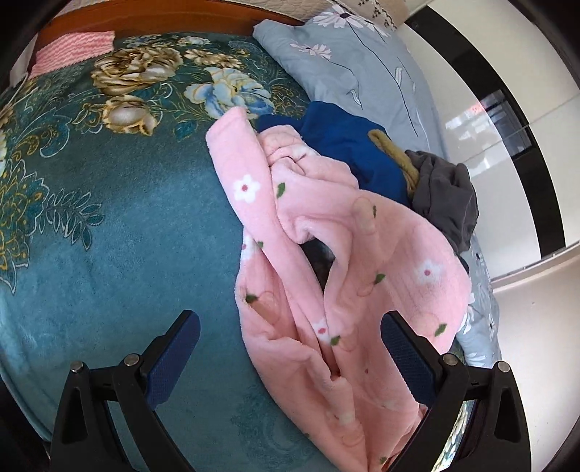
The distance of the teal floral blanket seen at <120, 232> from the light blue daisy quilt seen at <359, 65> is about 75.0 cm.
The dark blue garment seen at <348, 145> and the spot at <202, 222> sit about 27.9 cm from each other.
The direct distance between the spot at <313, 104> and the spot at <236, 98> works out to 16.6 cm.
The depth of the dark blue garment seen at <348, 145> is 35.6 cm.
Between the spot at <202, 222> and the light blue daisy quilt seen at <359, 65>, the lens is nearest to the spot at <202, 222>.
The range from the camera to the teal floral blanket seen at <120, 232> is 19.6 cm.
